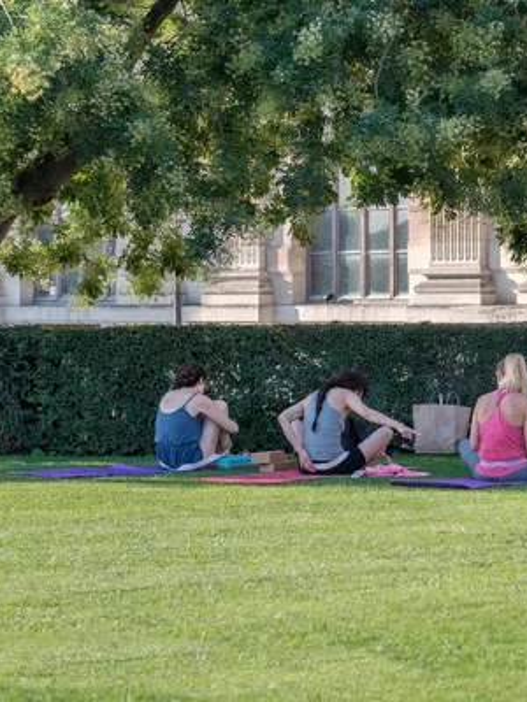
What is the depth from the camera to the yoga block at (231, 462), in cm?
1964.1
